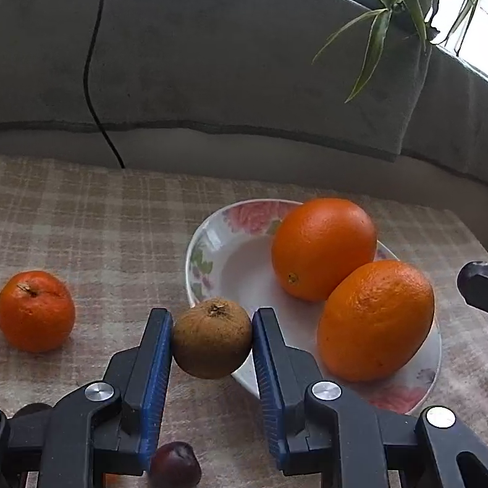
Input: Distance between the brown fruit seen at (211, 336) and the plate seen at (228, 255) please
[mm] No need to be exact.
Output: As the crow flies, the brown fruit seen at (211, 336) to the plate seen at (228, 255) is 135 millimeters.
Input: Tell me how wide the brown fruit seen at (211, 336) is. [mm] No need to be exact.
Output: The width across the brown fruit seen at (211, 336) works out to 23 millimeters.
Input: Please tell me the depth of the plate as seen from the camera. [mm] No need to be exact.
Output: The plate sits 241 millimeters from the camera.
